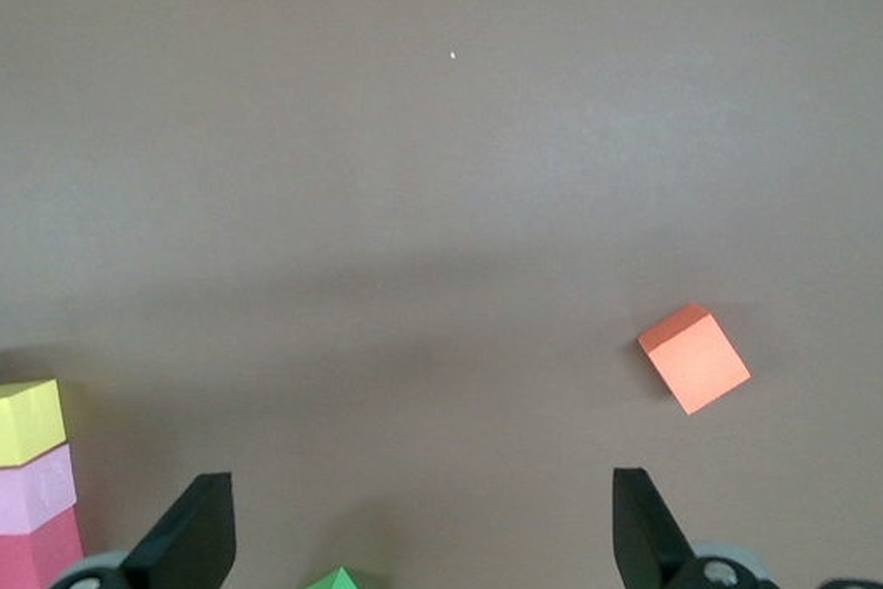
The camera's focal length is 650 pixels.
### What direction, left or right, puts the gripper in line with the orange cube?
right

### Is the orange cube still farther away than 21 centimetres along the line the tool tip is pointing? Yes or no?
yes

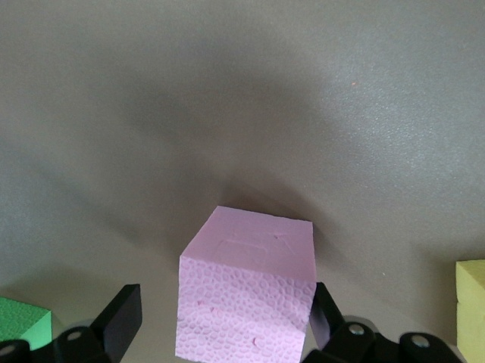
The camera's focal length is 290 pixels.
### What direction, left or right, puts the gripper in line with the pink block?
right

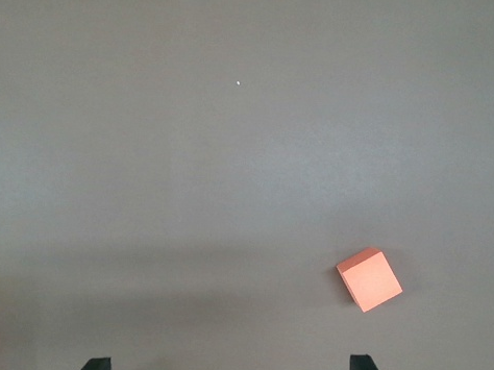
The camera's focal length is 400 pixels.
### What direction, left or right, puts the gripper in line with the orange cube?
right

